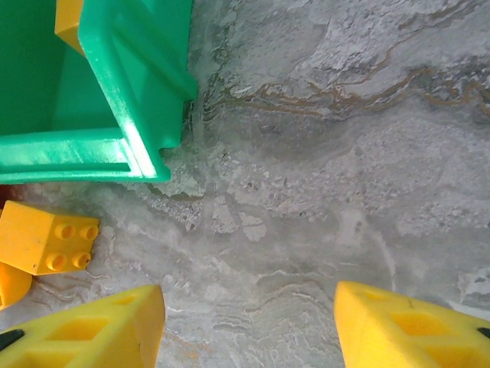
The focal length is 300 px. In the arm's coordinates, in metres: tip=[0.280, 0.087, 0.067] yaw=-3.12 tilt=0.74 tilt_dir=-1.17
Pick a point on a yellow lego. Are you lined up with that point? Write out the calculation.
Yellow lego: pixel (43, 241)
Going straight down, the gripper lands at: (284, 283)
Offset right in the image ≈ -0.118 m
Offset up in the image ≈ 0.022 m
Image right, in the arm's axes = (cos(yaw), sin(yaw)) = (cos(-3.12), sin(-3.12)) = (-1.000, -0.022)
Image up, in the arm's axes = (-sin(yaw), cos(yaw)) = (0.022, -1.000)
Move = offset right · image right + offset up · image up = -0.118 · (-1.000, -0.022) + 0.022 · (0.022, -1.000) = (0.118, -0.019) m
Goal = tip + move = (0.280, 0.087) + (0.118, -0.019) = (0.398, 0.068) m
Distance to move = √(0.118² + (-0.019)²) = 0.120 m
Lined up (within 0.02 m)? 0.120 ≥ 0.02, so no
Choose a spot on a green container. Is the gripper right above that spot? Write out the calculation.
Green container: pixel (94, 118)
Going straight down, the gripper lands at: (284, 283)
Offset right in the image ≈ -0.119 m
Offset up in the image ≈ 0.102 m
Image right, in the arm's axes = (cos(yaw), sin(yaw)) = (cos(-3.12), sin(-3.12)) = (-1.000, -0.022)
Image up, in the arm's axes = (-sin(yaw), cos(yaw)) = (0.022, -1.000)
Move = offset right · image right + offset up · image up = -0.119 · (-1.000, -0.022) + 0.102 · (0.022, -1.000) = (0.121, -0.099) m
Goal = tip + move = (0.280, 0.087) + (0.121, -0.099) = (0.401, -0.012) m
Distance to move = √(0.121² + (-0.099)²) = 0.156 m
Lined up (within 0.02 m)? 0.156 ≥ 0.02, so no
